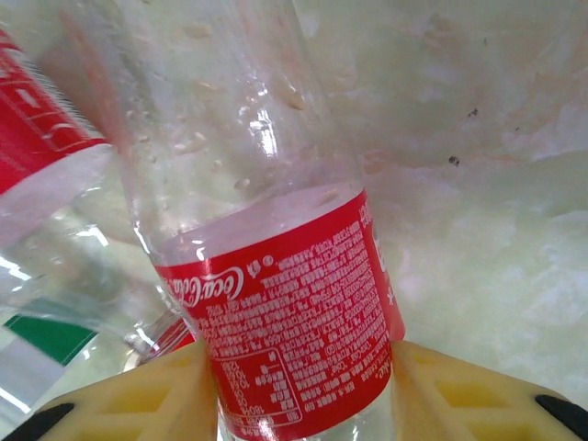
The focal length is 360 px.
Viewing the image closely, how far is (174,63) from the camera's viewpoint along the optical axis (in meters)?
0.130

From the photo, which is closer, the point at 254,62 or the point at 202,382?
the point at 202,382

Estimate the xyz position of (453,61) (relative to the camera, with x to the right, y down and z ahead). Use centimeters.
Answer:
(5.5, -5.6, 12.5)

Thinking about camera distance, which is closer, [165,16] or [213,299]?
[213,299]

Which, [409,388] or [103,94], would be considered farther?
[103,94]

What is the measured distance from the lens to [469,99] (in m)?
0.129

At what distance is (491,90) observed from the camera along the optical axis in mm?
128

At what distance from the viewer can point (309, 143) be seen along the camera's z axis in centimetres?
13.7

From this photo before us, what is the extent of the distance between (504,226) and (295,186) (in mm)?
87

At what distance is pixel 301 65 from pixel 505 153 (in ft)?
0.275

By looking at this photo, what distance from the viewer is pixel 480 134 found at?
0.133 m

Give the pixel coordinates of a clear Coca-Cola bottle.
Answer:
(276, 304)

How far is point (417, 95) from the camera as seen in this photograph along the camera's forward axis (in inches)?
5.10

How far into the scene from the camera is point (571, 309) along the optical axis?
15.7cm

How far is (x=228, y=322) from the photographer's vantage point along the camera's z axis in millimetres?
74

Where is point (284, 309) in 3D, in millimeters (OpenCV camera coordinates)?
(-2, 18, 72)

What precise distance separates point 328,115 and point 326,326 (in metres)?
0.086

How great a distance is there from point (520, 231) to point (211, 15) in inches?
5.71
